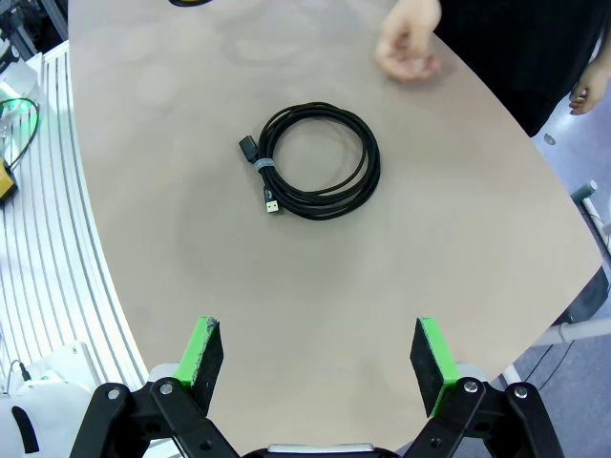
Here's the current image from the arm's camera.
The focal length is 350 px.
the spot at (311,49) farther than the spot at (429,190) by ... 74 millimeters
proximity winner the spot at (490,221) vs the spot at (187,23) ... the spot at (490,221)
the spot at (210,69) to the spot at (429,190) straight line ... 349 millimeters
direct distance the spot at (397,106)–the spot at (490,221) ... 197 millimeters
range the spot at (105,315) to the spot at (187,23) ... 506 millimeters
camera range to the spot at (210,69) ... 450 millimeters
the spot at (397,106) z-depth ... 437 millimeters
